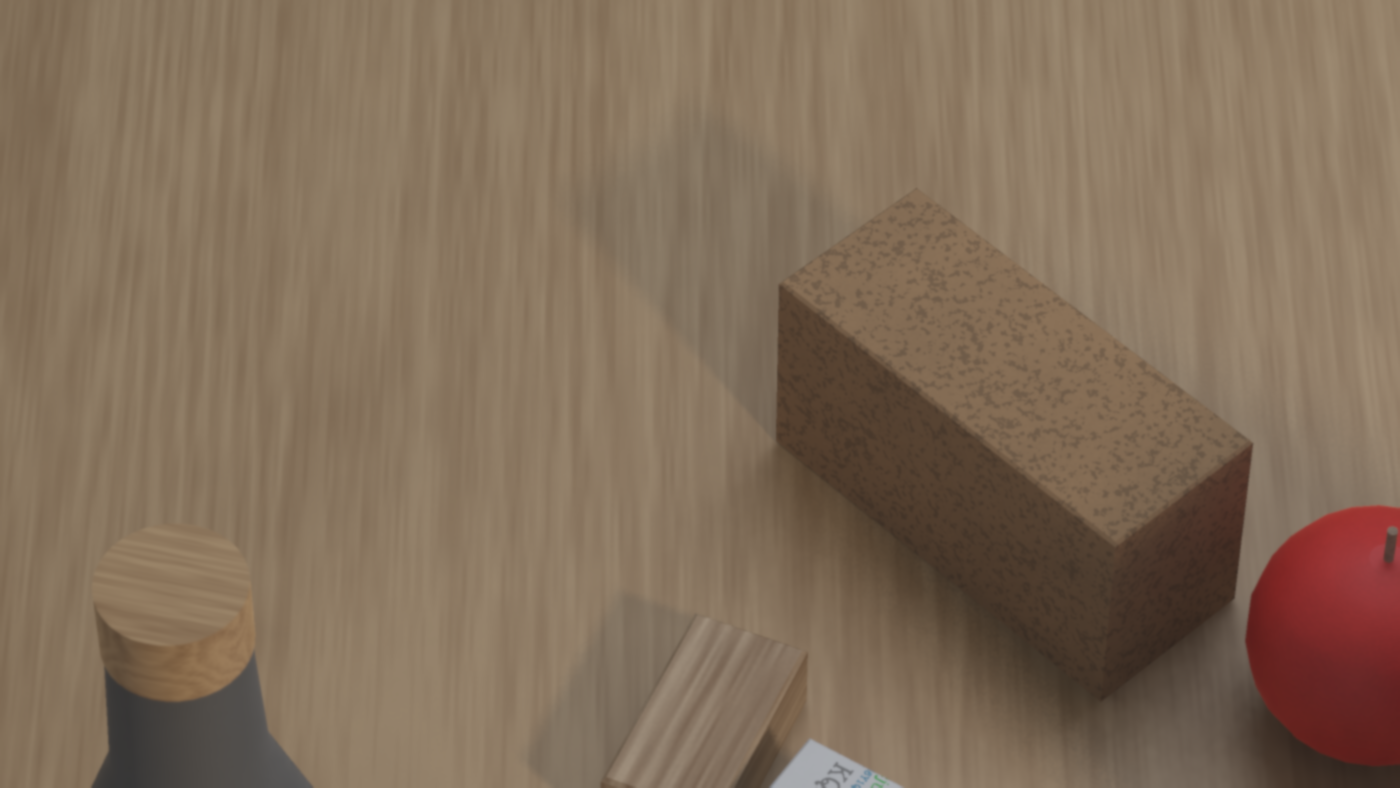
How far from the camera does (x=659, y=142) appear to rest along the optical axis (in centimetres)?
143.0

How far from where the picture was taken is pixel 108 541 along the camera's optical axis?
1.340 metres

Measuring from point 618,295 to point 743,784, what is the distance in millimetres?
171

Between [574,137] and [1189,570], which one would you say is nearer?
[1189,570]

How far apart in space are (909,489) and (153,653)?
335mm

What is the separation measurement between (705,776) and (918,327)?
0.405 feet

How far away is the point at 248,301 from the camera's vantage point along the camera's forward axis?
1.392 m

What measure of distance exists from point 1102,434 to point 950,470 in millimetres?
40

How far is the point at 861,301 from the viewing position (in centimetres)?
131.2

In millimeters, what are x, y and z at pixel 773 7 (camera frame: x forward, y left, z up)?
(1463, -20, 104)

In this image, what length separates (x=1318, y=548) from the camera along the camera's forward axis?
127.0 centimetres

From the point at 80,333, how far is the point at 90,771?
0.460ft

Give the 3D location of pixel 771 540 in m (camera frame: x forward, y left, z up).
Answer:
(1.340, -0.018, -0.036)

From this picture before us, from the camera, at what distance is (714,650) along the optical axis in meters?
1.290

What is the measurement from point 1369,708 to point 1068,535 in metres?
0.081

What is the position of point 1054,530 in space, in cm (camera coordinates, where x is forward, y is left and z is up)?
(127.9, -8.3, -3.2)

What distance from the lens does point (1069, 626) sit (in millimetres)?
1298

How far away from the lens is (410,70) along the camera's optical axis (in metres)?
1.447

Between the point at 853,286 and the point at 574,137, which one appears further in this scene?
the point at 574,137

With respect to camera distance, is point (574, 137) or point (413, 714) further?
point (574, 137)

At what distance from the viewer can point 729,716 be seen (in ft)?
4.191
